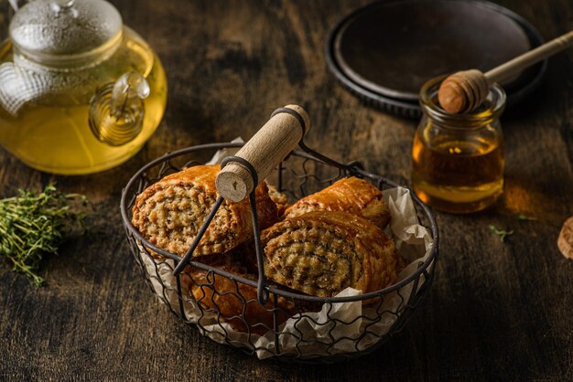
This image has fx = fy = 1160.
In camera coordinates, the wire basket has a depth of 65 centimeters.
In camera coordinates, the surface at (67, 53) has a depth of 85 centimeters.
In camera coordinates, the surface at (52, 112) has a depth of 86 centimeters.
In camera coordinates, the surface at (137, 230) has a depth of 71 centimeters.
